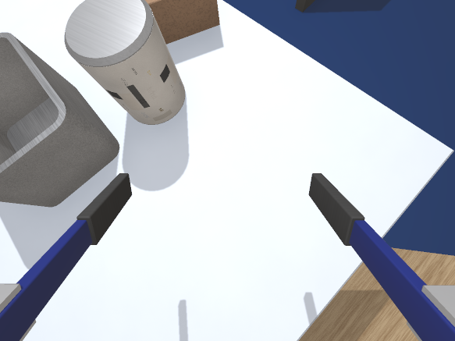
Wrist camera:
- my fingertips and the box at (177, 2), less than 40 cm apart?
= yes
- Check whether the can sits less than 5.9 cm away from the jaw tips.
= no
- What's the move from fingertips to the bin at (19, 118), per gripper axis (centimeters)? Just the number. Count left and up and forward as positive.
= (25.6, 0.4, 17.2)
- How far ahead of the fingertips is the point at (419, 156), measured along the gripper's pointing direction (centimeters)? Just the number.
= 9.9
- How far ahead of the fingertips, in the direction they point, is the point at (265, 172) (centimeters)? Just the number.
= 10.3
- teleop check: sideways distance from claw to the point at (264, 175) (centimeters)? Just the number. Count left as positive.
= -4.8
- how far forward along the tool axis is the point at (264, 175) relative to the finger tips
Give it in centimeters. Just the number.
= 10.2
